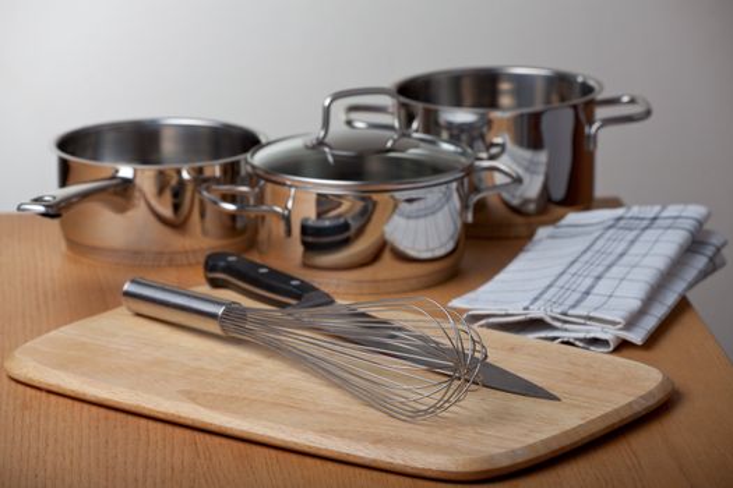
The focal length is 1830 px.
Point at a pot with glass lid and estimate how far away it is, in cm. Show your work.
Position in the image: (363, 194)
Edge pixels: (210, 200), (517, 183)
Size in pixels = √((517 − 210)² + (200 − 183)²) = 307 px
Physical size ≈ 25.1 cm
Depth = focal length × physical size / size in pixels = 1830 × 25.1 / 307 = 149.6 cm
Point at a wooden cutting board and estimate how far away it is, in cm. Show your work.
Position in the image: (330, 413)
Edge pixels: (6, 368), (654, 407)
Size in pixels = √((654 − 6)² + (407 − 368)²) = 649 px
Physical size ≈ 45.7 cm
Depth = focal length × physical size / size in pixels = 1830 × 45.7 / 649 = 128.9 cm
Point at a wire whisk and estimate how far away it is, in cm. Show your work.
Position in the image: (344, 343)
Edge pixels: (123, 296), (478, 371)
Size in pixels = √((478 − 123)² + (371 − 296)²) = 363 px
Physical size ≈ 26.4 cm
Depth = focal length × physical size / size in pixels = 1830 × 26.4 / 363 = 133.1 cm
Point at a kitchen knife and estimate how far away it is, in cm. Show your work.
Position in the image: (319, 297)
Edge pixels: (207, 261), (556, 398)
Size in pixels = √((556 − 207)² + (398 − 261)²) = 375 px
Physical size ≈ 29.5 cm
Depth = focal length × physical size / size in pixels = 1830 × 29.5 / 375 = 144.0 cm
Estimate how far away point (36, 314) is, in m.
1.478
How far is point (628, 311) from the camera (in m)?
1.396
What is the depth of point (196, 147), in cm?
168.6
